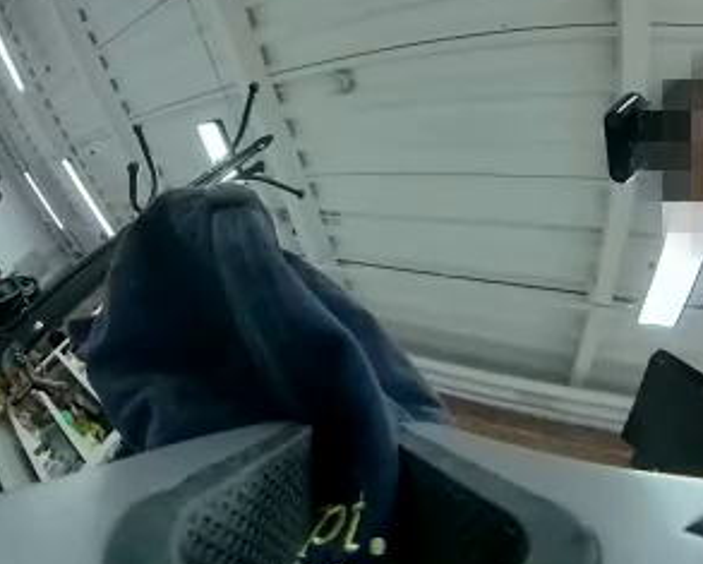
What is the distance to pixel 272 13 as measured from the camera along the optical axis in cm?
163.2

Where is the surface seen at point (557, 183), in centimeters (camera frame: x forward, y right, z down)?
(162.3, 102.4, -47.0)

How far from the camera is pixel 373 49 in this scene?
1569 millimetres

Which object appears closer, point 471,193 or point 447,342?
point 471,193

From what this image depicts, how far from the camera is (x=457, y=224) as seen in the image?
2.08 m

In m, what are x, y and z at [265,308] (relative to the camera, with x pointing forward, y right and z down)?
(0.103, -0.025, 0.008)

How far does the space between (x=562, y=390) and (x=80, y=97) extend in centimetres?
508.8

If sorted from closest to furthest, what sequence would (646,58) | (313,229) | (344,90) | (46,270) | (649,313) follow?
(646,58) → (649,313) → (344,90) → (313,229) → (46,270)

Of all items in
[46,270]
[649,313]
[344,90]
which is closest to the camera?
[649,313]

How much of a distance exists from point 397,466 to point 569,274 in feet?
7.33

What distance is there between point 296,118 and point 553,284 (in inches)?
73.33

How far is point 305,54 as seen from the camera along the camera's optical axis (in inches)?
68.30

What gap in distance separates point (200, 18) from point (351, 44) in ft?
2.90

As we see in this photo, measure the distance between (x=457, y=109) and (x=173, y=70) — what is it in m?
2.04

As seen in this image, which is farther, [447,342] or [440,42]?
[447,342]

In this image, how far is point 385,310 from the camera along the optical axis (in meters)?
2.98

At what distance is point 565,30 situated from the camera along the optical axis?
1145 millimetres

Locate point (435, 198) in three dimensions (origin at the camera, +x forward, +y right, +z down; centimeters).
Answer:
(202.9, 48.7, -48.0)

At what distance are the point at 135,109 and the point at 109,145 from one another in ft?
3.19

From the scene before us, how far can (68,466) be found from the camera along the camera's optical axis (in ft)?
7.92

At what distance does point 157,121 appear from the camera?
2699mm

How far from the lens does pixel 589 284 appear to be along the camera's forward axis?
192.2 cm

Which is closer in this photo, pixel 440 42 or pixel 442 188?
pixel 440 42
